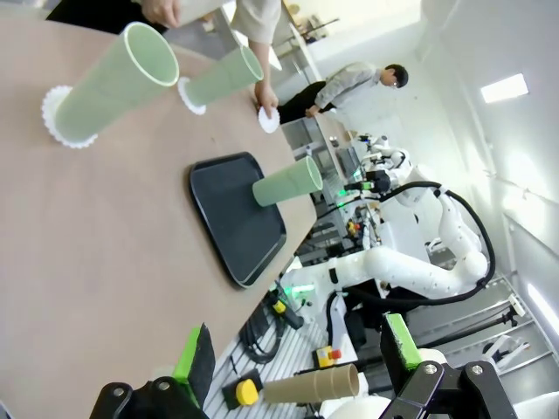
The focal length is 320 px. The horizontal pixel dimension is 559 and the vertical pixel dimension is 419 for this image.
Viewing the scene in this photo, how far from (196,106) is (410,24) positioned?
394.5cm

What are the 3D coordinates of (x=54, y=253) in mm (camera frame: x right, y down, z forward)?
(-244, 41, 287)

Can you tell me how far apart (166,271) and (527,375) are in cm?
339.2

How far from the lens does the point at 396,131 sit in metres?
5.010

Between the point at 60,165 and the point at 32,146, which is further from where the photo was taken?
the point at 60,165

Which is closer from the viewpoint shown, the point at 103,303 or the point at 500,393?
the point at 500,393

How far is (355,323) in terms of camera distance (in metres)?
2.666

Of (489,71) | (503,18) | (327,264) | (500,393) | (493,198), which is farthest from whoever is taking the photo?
(493,198)

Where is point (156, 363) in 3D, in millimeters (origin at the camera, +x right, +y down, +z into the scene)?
(-157, 191, 362)

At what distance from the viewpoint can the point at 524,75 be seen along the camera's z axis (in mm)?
2067

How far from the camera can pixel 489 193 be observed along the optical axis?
3901mm

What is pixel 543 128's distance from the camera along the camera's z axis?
2113mm

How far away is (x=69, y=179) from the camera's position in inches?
13.07

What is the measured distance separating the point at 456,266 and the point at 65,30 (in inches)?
47.51

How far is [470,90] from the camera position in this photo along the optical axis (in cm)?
338.3

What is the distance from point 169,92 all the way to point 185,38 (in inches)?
108.78

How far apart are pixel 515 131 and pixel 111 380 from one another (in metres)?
3.785

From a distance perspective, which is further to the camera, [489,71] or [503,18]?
[489,71]

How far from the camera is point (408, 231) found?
2.535 metres

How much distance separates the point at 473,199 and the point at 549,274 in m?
2.244

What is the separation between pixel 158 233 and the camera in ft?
1.490

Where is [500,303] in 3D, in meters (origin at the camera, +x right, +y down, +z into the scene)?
(2.938, 1.157, 3.376)

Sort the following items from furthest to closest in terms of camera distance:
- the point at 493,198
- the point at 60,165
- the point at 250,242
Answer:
the point at 493,198 > the point at 250,242 > the point at 60,165
